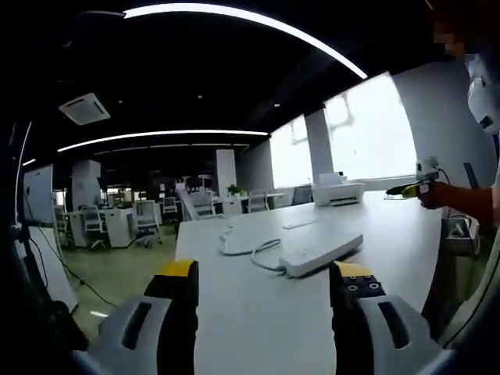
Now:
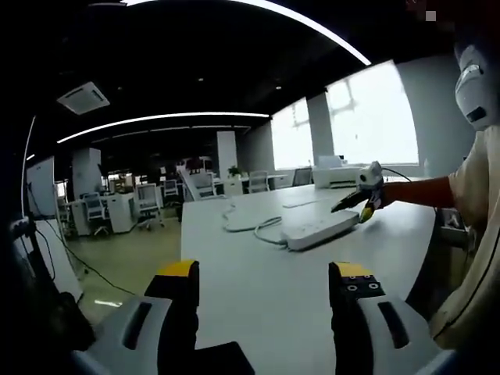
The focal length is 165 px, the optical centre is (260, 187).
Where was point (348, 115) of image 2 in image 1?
[346, 130]
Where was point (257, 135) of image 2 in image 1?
[256, 153]
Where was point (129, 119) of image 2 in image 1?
[129, 134]
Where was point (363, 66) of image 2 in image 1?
[360, 79]
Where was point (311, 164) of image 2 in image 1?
[310, 182]
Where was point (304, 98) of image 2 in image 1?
[302, 115]
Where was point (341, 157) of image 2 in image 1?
[341, 173]
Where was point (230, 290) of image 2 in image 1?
[223, 320]
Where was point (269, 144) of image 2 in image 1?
[268, 162]
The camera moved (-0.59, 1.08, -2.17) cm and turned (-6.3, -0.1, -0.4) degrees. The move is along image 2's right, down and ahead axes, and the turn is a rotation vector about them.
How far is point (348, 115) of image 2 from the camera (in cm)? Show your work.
In image 1: (346, 130)
Lens distortion: too large to triangulate
Depth: about 261.4 cm
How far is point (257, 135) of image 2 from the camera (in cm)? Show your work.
In image 1: (256, 153)
Lens distortion: small
With the camera's turn undone = (256, 153) rotated by (6.3, 0.1, 0.4) degrees = (256, 134)
Shift in x = 256 - 257 = -1 px, too small to triangulate
Depth: about 589.3 cm
